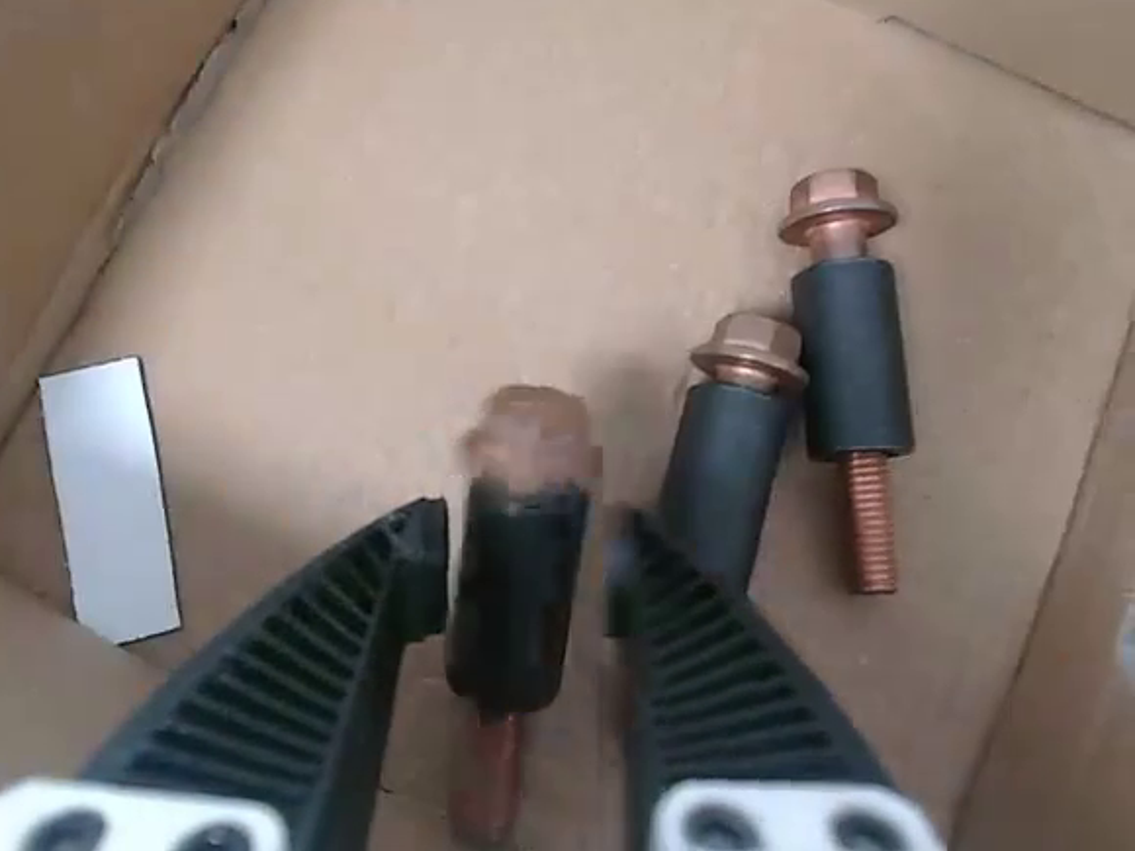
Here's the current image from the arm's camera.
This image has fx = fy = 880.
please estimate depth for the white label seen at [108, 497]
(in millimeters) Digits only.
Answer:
157
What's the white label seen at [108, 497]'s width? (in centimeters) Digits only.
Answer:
1.8
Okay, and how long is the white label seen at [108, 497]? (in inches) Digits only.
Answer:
2.0
